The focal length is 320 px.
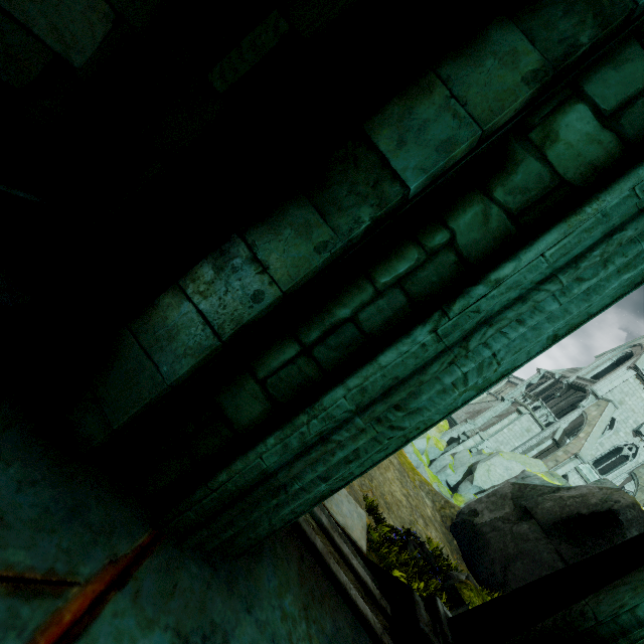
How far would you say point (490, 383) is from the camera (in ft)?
5.65

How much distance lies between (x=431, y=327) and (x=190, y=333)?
109 cm

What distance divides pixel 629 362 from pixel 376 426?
132 feet

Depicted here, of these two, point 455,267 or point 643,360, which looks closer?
point 455,267

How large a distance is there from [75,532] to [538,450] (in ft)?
123

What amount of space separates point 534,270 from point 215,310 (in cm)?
141

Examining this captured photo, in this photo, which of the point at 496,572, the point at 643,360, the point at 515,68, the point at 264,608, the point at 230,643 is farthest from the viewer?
the point at 643,360

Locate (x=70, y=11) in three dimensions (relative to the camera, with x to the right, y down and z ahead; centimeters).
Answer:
(-144, -178, 185)

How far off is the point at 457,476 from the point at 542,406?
11.5 m

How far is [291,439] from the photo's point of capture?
156cm

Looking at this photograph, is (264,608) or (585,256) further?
(264,608)

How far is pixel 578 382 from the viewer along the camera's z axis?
32.9m

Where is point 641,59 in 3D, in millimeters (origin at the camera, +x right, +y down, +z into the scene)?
(1302, -1068, 1312)

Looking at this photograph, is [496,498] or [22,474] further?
[496,498]

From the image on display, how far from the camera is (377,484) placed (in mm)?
8656

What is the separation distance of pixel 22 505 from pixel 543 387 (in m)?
45.7

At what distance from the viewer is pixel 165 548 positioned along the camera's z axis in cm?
162

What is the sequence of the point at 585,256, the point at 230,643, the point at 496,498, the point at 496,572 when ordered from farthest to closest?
the point at 496,498
the point at 496,572
the point at 230,643
the point at 585,256

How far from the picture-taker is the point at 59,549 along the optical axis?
1.27 metres

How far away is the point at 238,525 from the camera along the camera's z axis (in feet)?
5.82

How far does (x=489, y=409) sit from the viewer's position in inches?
1374

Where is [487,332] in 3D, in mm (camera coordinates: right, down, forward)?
(739, 47, 1438)

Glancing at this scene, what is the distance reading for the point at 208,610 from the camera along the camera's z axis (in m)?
1.61
